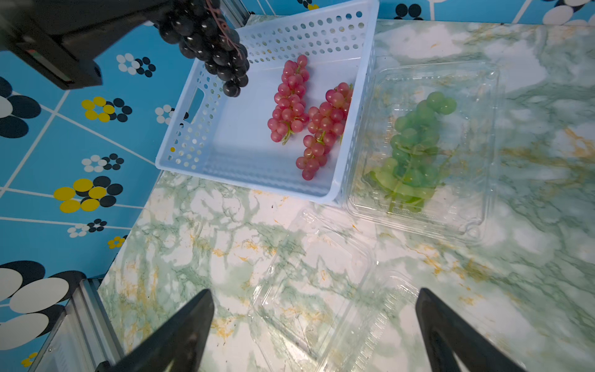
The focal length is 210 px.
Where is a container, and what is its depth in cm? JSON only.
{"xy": [434, 202], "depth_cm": 24.6}
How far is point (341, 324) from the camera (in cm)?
24.7
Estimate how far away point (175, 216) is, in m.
0.419
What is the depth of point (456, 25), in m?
0.296
